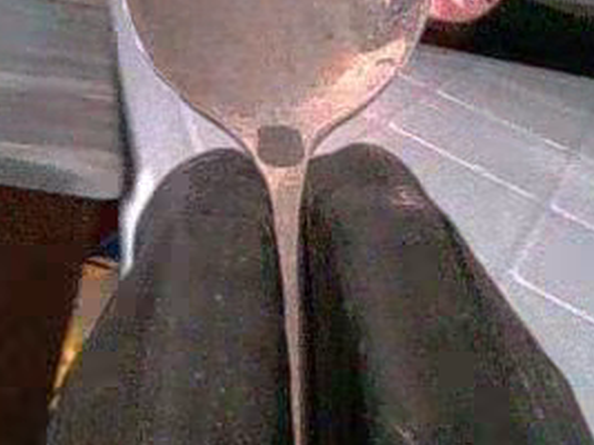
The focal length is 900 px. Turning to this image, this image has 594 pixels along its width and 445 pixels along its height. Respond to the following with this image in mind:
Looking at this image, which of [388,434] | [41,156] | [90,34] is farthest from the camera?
[90,34]

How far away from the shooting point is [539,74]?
2.589ft

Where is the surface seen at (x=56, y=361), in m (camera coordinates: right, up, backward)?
(-0.127, -0.073, -0.467)

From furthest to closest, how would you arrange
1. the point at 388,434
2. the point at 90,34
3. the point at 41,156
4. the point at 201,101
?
the point at 90,34
the point at 41,156
the point at 201,101
the point at 388,434

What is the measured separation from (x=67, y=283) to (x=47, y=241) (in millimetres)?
31

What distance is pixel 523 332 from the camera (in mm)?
73

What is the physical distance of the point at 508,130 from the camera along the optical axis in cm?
62.3

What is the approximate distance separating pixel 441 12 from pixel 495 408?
65.2 centimetres

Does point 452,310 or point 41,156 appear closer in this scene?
point 452,310

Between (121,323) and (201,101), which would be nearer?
(121,323)

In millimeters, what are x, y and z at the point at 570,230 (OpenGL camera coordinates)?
(144, -3, -500)

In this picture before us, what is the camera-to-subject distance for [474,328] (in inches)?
2.71

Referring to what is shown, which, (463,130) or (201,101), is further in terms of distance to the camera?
(463,130)

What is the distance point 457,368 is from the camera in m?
0.065

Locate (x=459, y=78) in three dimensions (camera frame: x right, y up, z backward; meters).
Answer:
(0.125, 0.113, -0.707)

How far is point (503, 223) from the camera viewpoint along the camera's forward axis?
478 millimetres

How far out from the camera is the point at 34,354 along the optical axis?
46.1cm

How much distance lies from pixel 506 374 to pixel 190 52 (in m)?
0.064

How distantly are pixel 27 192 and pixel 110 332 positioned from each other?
0.342m

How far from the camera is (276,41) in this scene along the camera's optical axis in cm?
11.3

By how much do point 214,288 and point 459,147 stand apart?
50.6 cm

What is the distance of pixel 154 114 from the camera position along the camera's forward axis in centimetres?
46.9
